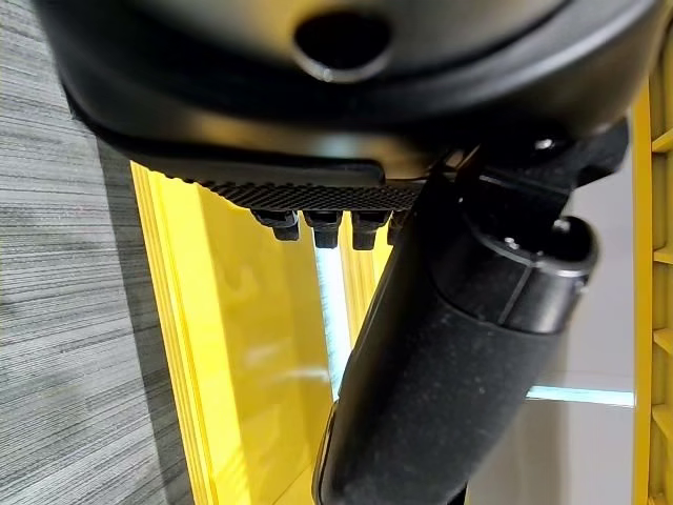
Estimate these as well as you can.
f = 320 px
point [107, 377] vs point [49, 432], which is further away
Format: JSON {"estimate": "point [107, 377]"}
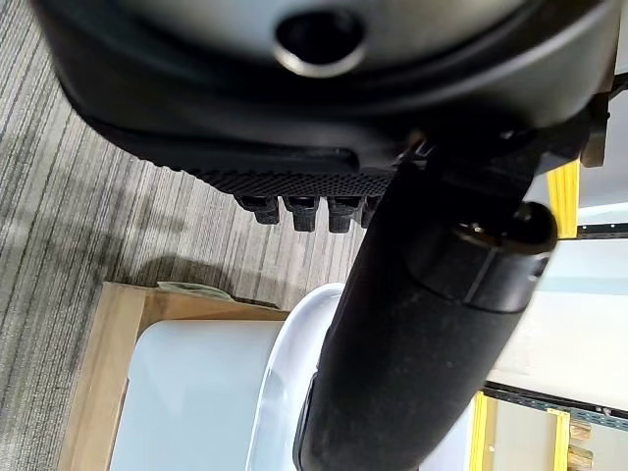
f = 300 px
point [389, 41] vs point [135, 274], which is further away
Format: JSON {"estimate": "point [135, 274]"}
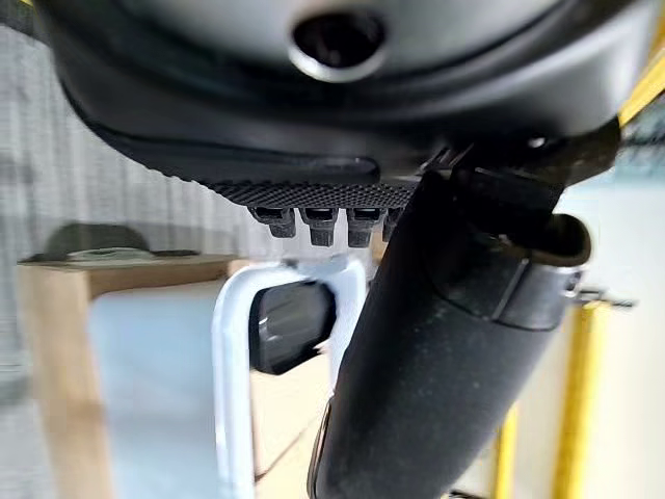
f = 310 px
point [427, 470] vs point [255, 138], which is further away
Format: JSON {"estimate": "point [427, 470]"}
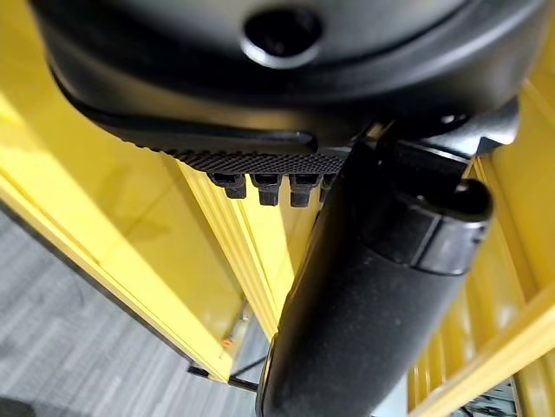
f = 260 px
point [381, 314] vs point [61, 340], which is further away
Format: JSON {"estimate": "point [61, 340]"}
